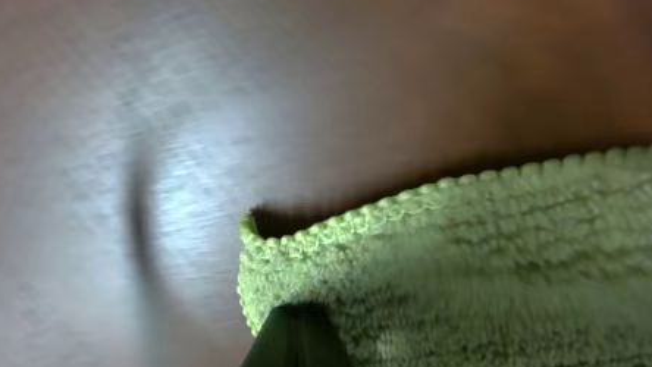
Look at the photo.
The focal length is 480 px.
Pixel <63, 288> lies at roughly 11.0 cm from the camera.
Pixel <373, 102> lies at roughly 8.3 cm from the camera.
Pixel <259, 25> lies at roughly 8.3 cm from the camera.
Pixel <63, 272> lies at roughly 10.8 cm from the camera.
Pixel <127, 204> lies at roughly 9.9 cm from the camera.
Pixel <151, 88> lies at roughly 9.0 cm from the camera.
